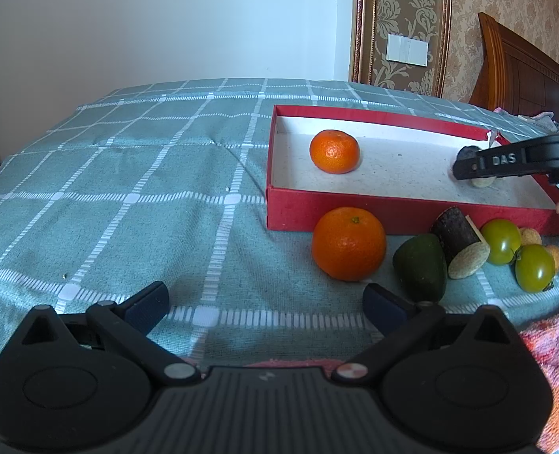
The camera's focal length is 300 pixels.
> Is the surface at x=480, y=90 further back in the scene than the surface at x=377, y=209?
yes
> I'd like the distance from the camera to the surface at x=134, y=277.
approximately 6.3 inches
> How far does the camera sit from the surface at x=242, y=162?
approximately 10.9 inches
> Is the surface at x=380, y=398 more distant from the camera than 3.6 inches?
no
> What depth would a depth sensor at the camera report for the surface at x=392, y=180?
approximately 10.1 inches
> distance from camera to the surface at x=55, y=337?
approximately 2.6 inches
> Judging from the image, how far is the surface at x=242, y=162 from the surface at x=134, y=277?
approximately 6.2 inches
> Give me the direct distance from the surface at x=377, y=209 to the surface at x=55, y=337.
approximately 7.1 inches
